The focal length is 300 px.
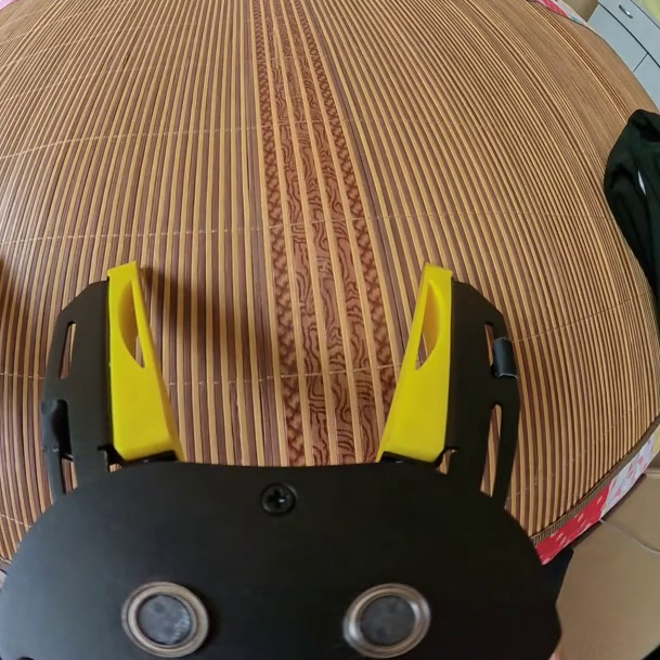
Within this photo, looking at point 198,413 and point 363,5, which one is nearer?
point 198,413

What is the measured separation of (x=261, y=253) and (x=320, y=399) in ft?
0.317

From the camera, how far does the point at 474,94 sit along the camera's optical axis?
9.80 inches

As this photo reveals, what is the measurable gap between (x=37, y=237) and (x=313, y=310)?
213 millimetres

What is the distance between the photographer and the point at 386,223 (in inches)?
7.98

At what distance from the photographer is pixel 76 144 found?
161 mm

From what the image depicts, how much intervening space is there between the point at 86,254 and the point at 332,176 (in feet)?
0.610

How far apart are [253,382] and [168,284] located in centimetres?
7.9

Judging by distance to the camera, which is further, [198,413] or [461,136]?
[461,136]

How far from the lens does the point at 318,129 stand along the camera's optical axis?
20.5 centimetres

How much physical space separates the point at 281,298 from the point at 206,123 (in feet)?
0.529

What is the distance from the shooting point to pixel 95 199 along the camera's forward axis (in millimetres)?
163

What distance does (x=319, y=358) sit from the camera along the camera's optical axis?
18.1cm

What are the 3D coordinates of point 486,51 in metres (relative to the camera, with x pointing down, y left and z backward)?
(-0.365, -0.243, -0.278)

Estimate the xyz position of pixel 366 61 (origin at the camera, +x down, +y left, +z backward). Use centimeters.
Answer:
(-26.9, -5.0, -23.1)

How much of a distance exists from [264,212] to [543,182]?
11.19 inches

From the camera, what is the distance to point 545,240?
0.234 m

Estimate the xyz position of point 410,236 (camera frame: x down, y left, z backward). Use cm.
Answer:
(-6.4, -5.8, -20.6)

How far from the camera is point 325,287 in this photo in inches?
7.40

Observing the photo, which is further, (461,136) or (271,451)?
(461,136)

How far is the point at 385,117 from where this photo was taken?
221mm
